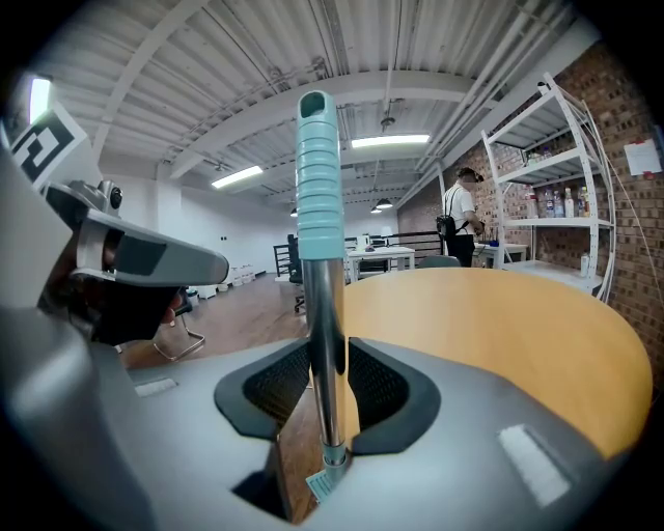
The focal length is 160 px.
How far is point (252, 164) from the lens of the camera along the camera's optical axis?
10.090 ft

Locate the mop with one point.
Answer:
(323,291)

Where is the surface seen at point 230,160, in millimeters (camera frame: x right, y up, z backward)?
(-2188, 2220, -2666)

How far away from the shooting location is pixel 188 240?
9.155 feet

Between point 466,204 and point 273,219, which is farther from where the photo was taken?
point 273,219

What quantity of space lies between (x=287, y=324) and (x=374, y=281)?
1.51 metres

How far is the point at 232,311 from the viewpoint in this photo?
7.527 feet

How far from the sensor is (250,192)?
4.70 m

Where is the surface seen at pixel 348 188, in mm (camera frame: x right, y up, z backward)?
(527, 2537, -4984)

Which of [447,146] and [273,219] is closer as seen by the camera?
[447,146]

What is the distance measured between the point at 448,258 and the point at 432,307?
692 millimetres

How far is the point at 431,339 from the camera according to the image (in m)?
0.27

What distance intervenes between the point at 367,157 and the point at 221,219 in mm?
4029

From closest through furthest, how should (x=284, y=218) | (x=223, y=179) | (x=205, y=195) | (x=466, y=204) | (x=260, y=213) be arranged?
(x=466, y=204)
(x=223, y=179)
(x=205, y=195)
(x=260, y=213)
(x=284, y=218)

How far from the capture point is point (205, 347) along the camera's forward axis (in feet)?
4.30

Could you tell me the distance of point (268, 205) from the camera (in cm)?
557.7

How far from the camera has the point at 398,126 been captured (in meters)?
2.19

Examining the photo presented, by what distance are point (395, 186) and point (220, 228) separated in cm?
570.1
